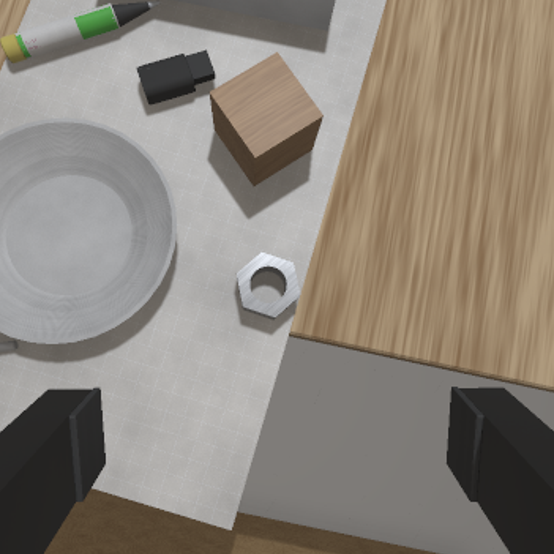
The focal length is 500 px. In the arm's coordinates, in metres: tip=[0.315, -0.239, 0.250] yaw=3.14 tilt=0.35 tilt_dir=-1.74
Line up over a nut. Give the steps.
Nut: pixel (275, 269)
Where the gripper would land: (257, 387)
Gap right in the picture ≈ 0.012 m
Gap up in the picture ≈ 0.078 m
Picture right, in the arm's axes = (cos(yaw), sin(yaw)) = (cos(3.14), sin(3.14)) = (-1.000, 0.002)
Picture up, in the arm's axes = (-sin(yaw), cos(yaw)) = (-0.002, -1.000)
Move = gap right × picture right + gap up × picture up = 0.012 × (-1.000, 0.002) + 0.078 × (-0.002, -1.000) = (-0.012, -0.078) m
Target = tip + move = (0.315, -0.239) + (-0.012, -0.078) = (0.303, -0.317) m
Distance to move = √((-0.012)² + (-0.078)²) = 0.079 m
Lined up already (within 0.02 m)? 0.079 ≥ 0.02, so no
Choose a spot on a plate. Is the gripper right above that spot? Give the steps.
Plate: pixel (57, 231)
Where the gripper would land: (257, 387)
Gap right in the picture ≈ -0.137 m
Gap up in the picture ≈ 0.107 m
Picture right, in the arm's axes = (cos(yaw), sin(yaw)) = (cos(3.14), sin(3.14)) = (-1.000, 0.002)
Picture up, in the arm's axes = (-sin(yaw), cos(yaw)) = (-0.002, -1.000)
Move = gap right × picture right + gap up × picture up = -0.137 × (-1.000, 0.002) + 0.107 × (-0.002, -1.000) = (0.137, -0.107) m
Target = tip + move = (0.315, -0.239) + (0.137, -0.107) = (0.452, -0.346) m
Distance to move = √(0.137² + (-0.107)²) = 0.174 m
Lined up (within 0.02 m)? 0.174 ≥ 0.02, so no
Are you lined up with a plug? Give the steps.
Plug: pixel (174, 76)
Where the gripper would land: (257, 387)
Gap right in the picture ≈ -0.058 m
Gap up in the picture ≈ 0.215 m
Picture right, in the arm's axes = (cos(yaw), sin(yaw)) = (cos(3.14), sin(3.14)) = (-1.000, 0.002)
Picture up, in the arm's axes = (-sin(yaw), cos(yaw)) = (-0.002, -1.000)
Move = gap right × picture right + gap up × picture up = -0.058 × (-1.000, 0.002) + 0.215 × (-0.002, -1.000) = (0.058, -0.215) m
Target = tip + move = (0.315, -0.239) + (0.058, -0.215) = (0.373, -0.454) m
Distance to move = √(0.058² + (-0.215)²) = 0.223 m
Lined up (within 0.02 m)? 0.223 ≥ 0.02, so no
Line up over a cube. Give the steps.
Cube: pixel (265, 119)
Where the gripper would land: (257, 387)
Gap right in the picture ≈ 0.005 m
Gap up in the picture ≈ 0.167 m
Picture right, in the arm's axes = (cos(yaw), sin(yaw)) = (cos(3.14), sin(3.14)) = (-1.000, 0.002)
Picture up, in the arm's axes = (-sin(yaw), cos(yaw)) = (-0.002, -1.000)
Move = gap right × picture right + gap up × picture up = 0.005 × (-1.000, 0.002) + 0.167 × (-0.002, -1.000) = (-0.005, -0.167) m
Target = tip + move = (0.315, -0.239) + (-0.005, -0.167) = (0.310, -0.406) m
Distance to move = √((-0.005)² + (-0.167)²) = 0.167 m
Lined up already (within 0.02 m)? 0.167 ≥ 0.02, so no
